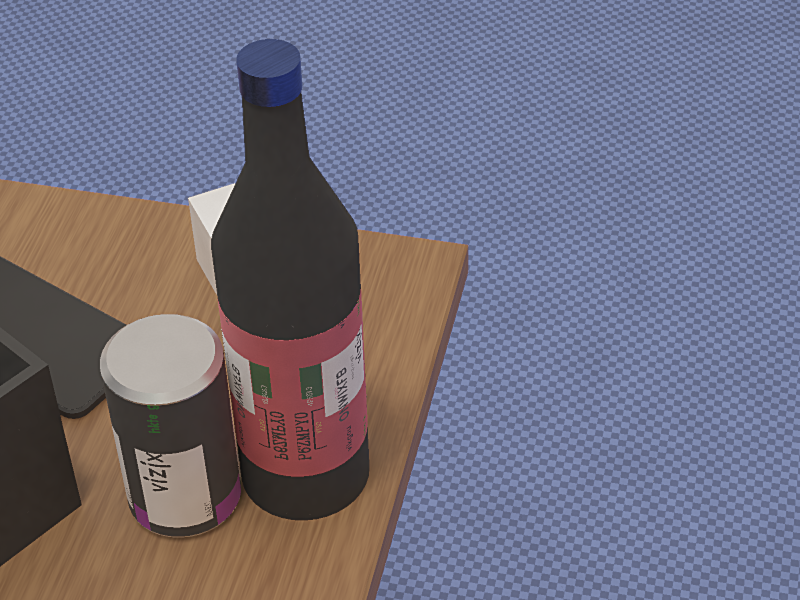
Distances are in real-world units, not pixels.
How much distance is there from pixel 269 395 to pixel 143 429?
6.9 centimetres

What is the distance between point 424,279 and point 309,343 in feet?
0.824

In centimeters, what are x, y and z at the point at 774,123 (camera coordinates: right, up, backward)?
(53.0, 25.0, -241.6)

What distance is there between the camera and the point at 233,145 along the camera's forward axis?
7.888 feet

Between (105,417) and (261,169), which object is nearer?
(261,169)

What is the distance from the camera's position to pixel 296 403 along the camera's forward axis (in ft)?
2.994

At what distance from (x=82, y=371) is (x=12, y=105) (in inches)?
59.08

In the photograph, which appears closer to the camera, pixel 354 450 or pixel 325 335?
pixel 325 335

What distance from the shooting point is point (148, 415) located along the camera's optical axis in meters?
0.898

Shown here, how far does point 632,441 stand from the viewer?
2.006 m

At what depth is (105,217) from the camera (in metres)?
1.172

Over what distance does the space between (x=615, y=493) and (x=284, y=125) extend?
1219 millimetres

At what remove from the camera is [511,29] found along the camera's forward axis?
8.485 ft

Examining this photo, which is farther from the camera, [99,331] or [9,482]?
[99,331]

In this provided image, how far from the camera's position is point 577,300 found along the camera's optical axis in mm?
2173

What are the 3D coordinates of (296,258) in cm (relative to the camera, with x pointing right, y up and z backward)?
(-5.1, 2.1, -84.8)

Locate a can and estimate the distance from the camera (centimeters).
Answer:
[172,424], 90.4 centimeters

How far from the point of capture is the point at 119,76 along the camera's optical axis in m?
2.522
